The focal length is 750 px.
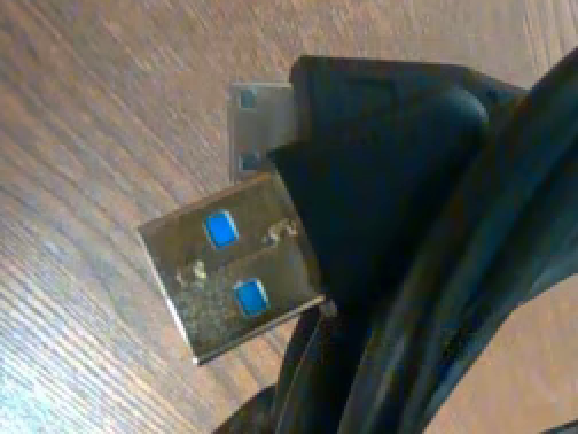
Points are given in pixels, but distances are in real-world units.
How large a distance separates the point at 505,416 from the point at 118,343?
26.1cm

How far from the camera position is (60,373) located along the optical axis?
0.756ft

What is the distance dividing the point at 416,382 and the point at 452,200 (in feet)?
0.067

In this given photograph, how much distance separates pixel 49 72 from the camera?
18.2 centimetres

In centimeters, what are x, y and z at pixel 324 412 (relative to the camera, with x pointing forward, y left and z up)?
(8.4, -0.4, -2.2)

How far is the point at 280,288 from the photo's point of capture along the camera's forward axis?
0.294 feet

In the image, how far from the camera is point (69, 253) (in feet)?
0.692

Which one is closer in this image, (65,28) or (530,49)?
(65,28)

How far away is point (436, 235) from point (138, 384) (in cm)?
18.9

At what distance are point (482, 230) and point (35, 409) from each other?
0.622 ft

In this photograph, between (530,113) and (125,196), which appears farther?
(125,196)

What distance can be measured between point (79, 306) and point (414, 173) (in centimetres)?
15.7

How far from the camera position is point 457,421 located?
1.269 feet

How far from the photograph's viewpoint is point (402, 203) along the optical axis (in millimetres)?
87

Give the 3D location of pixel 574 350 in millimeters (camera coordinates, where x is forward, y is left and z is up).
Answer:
(423, -165, -77)

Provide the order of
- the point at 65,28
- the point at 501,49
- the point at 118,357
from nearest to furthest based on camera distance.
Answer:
the point at 65,28, the point at 118,357, the point at 501,49

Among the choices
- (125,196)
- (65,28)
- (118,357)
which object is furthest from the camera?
(118,357)

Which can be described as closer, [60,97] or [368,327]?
[368,327]

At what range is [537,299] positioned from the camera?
37.0 centimetres

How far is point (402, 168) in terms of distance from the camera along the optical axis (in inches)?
3.45

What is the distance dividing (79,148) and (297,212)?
125 mm

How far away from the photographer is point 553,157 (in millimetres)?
82

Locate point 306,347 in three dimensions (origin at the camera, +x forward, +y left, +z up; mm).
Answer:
(88, -2, -15)
